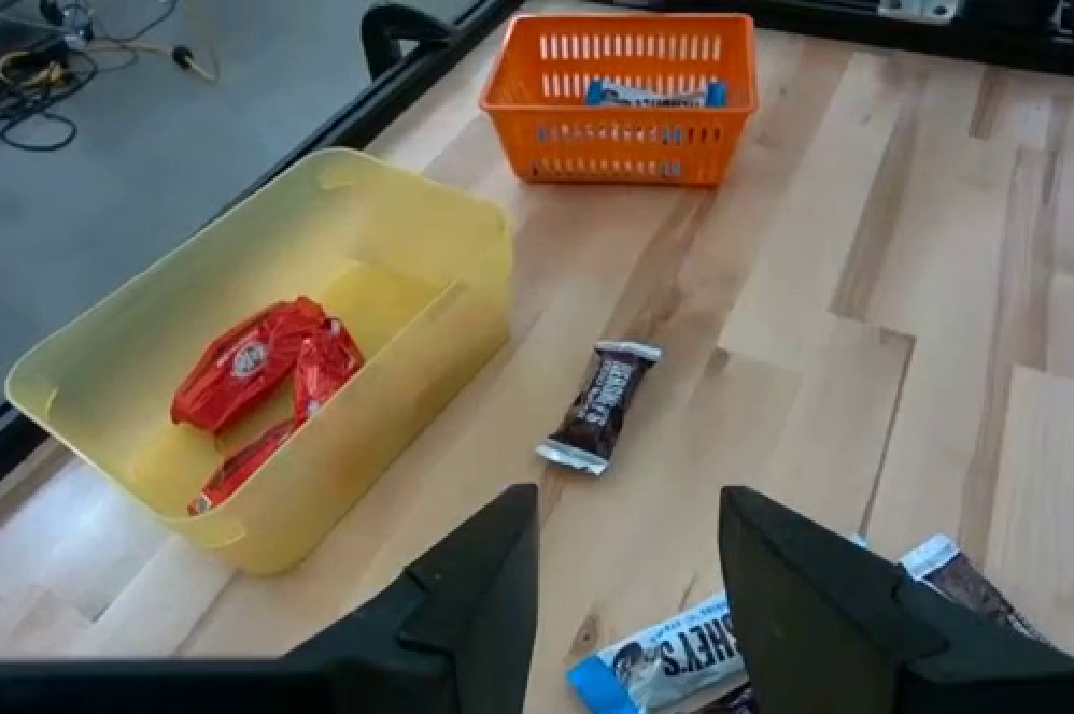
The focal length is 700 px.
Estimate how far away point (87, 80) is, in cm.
234.0
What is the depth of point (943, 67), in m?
0.48
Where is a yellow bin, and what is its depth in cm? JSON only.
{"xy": [414, 224], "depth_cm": 35.3}
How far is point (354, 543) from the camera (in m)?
0.29
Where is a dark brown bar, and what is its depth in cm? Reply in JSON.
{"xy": [599, 405], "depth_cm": 30.9}
